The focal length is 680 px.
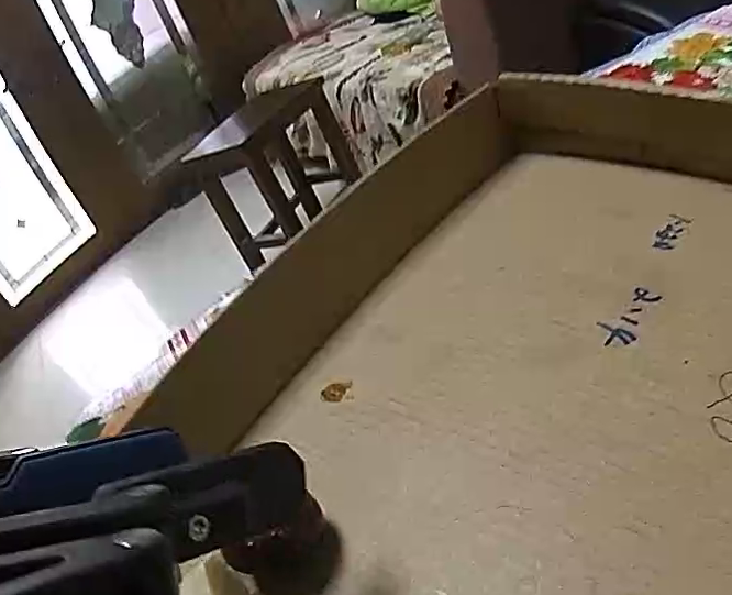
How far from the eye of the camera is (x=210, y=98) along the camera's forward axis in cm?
308.2

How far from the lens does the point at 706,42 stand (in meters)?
0.362

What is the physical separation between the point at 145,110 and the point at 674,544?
315.7cm

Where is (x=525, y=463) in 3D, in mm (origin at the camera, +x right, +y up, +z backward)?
(43, -45, -177)

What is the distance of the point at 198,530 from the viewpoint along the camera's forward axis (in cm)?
12.8

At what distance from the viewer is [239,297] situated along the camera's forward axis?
236 millimetres

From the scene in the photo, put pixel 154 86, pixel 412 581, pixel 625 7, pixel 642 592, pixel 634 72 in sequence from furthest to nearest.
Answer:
1. pixel 154 86
2. pixel 625 7
3. pixel 634 72
4. pixel 412 581
5. pixel 642 592

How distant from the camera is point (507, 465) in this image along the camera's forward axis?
17.9 centimetres

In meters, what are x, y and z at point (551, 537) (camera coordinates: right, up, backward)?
(0.045, -0.059, -0.156)

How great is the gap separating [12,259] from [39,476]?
3.120 meters

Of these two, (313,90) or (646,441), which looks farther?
(313,90)

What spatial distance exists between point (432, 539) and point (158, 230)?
3.031 m

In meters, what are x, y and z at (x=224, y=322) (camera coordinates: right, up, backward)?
(-0.049, -0.007, -0.233)

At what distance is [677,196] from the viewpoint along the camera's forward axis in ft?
0.806

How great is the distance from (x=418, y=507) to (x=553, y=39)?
1.359m

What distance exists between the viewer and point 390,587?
0.540ft

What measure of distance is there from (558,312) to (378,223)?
0.087 meters

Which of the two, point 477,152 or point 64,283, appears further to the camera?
point 64,283

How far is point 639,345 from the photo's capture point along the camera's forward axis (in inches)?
7.61

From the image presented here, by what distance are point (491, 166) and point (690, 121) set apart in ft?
0.310

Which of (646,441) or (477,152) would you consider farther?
(477,152)

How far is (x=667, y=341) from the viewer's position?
190 mm

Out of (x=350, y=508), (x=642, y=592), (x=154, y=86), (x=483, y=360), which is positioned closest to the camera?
(x=642, y=592)
